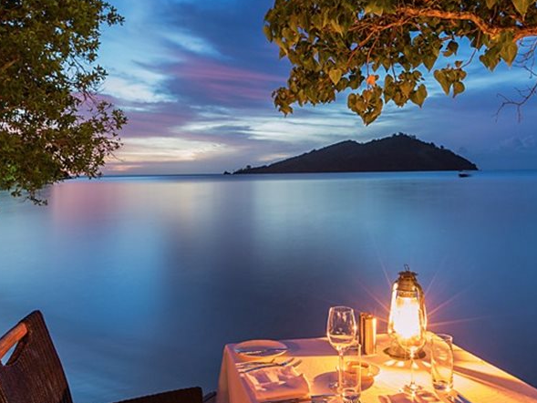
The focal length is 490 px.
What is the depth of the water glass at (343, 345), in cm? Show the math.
Endpoints: (337, 305), (347, 395)
Real span ≈ 41.5 cm
Span in the image = √((347 - 337)² + (395 - 305)²) = 91 px
Distance from the camera = focal length × real span / span in the image = 490 × 41.5 / 91 = 223.5 cm
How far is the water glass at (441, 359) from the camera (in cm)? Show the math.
Endpoints: (438, 333), (442, 394)
Real span ≈ 23.3 cm
Span in the image = √((442 - 438)² + (394 - 333)²) = 61 px
Distance from the camera = focal length × real span / span in the image = 490 × 23.3 / 61 = 187.2 cm
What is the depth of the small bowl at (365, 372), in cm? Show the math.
Endpoints: (345, 372), (380, 372)
Real span ≈ 14.3 cm
Span in the image = 380 - 345 = 35 px
Distance from the camera = focal length × real span / span in the image = 490 × 14.3 / 35 = 200.2 cm
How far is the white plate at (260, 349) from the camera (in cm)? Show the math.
Endpoints: (233, 350), (288, 350)
Real span ≈ 26.7 cm
Span in the image = 288 - 233 = 55 px
Distance from the camera = focal length × real span / span in the image = 490 × 26.7 / 55 = 237.9 cm
